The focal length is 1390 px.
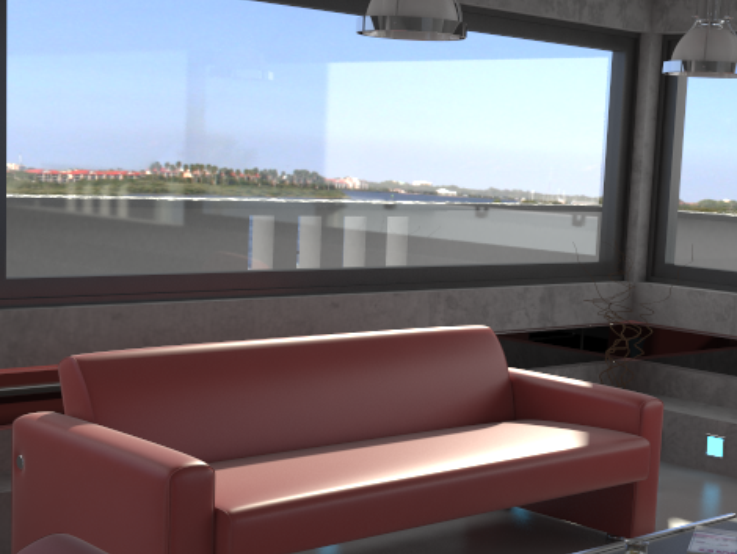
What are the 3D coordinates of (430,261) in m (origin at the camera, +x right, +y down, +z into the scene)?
(0.34, -0.08, 7.50)

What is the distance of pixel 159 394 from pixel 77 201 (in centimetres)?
121

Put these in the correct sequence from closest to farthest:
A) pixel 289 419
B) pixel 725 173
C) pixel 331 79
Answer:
pixel 289 419 → pixel 331 79 → pixel 725 173

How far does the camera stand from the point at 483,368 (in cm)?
640

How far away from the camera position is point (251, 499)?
458cm

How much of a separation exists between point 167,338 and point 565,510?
1.97 metres

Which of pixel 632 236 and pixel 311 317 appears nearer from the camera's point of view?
pixel 311 317

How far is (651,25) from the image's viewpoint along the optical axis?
27.4 ft

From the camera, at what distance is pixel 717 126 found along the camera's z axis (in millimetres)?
8219

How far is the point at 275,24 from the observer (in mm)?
6671

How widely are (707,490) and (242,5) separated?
3404 millimetres

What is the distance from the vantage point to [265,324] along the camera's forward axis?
21.7ft

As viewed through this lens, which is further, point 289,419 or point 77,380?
point 289,419

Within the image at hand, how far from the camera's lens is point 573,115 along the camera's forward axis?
817cm

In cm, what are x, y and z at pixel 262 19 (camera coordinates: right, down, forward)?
(-49, -120, 662)

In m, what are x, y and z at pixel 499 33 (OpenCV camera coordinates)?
(0.72, -1.32, 7.63)

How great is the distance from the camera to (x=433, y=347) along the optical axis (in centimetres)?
625

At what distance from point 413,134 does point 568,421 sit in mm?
1884

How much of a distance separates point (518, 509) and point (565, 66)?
9.09ft

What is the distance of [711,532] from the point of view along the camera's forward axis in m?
4.67

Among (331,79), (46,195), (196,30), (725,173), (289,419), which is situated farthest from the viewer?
(725,173)

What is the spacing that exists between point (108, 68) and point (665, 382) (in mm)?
3952

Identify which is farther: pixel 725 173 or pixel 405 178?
pixel 725 173
